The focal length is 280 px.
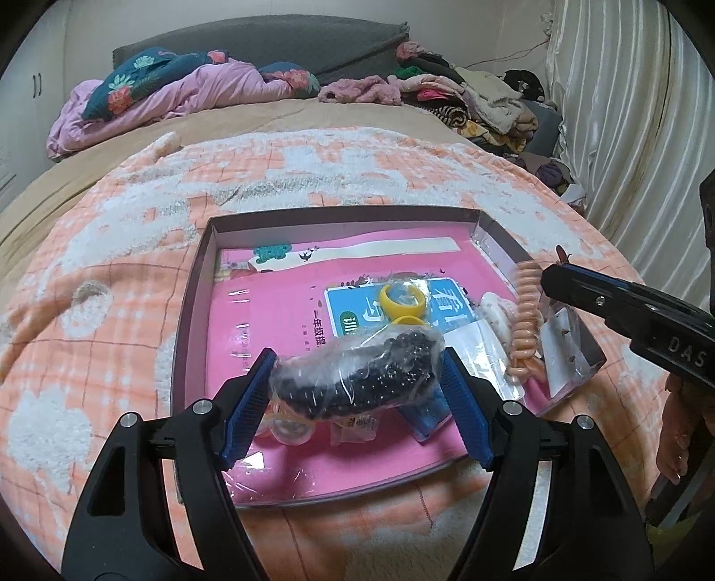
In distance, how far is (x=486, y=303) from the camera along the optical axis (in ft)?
0.65

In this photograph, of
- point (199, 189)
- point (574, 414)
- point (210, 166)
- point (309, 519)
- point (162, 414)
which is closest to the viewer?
point (309, 519)

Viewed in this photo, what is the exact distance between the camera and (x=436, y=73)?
4.186 feet

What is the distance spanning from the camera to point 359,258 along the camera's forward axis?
0.26 meters

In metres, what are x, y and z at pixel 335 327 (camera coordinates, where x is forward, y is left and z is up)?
(0.195, 0.015, -0.030)

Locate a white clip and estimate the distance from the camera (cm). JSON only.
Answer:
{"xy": [494, 313], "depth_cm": 19.2}

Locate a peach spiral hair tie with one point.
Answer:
[525, 322]

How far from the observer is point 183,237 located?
0.25 meters

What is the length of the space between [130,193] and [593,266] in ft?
2.52

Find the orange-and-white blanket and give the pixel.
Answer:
(112,358)

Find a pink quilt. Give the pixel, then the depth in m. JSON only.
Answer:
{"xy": [179, 90], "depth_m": 0.818}

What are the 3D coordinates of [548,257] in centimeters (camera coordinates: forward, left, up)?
(31.7, -26.9, 3.9)

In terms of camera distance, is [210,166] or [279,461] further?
[210,166]

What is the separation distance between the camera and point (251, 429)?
77 millimetres

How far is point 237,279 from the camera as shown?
22.0 centimetres

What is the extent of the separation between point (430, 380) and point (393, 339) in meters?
0.02

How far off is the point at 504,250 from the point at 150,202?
1.546 feet

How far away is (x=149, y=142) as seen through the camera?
603mm

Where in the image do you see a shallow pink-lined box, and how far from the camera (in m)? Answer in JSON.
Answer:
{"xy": [203, 286], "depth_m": 0.189}

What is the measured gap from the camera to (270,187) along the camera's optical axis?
34.3 cm

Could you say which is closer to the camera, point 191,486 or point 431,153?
point 191,486

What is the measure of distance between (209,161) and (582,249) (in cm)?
68.7
